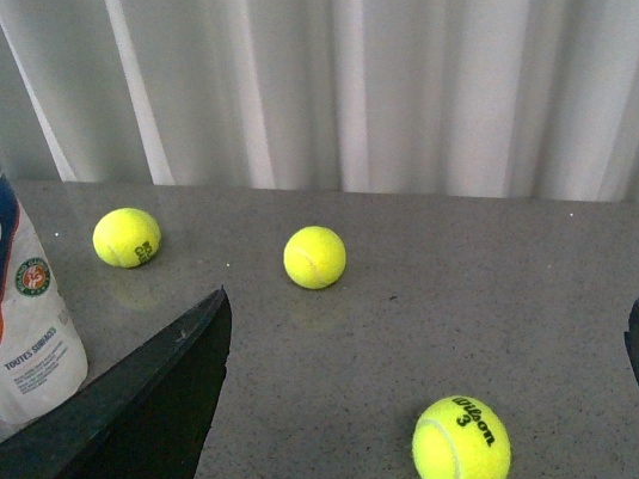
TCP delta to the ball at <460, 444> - Right 41 mm, down 217 mm and forward 108 mm
